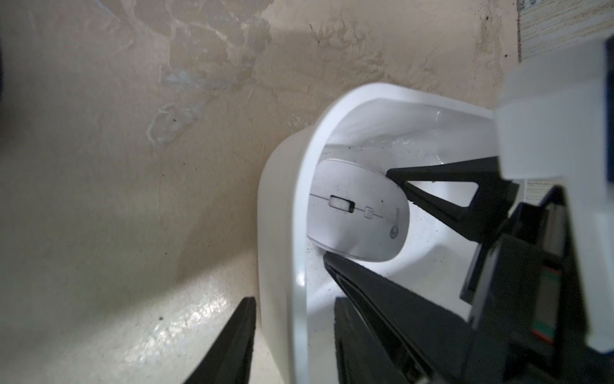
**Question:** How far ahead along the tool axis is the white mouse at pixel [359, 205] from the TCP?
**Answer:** about 6.9 cm

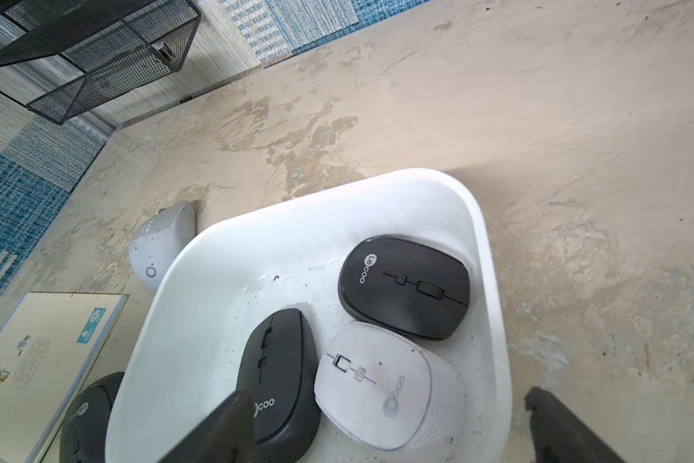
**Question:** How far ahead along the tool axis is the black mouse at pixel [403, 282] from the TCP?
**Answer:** about 11.3 cm

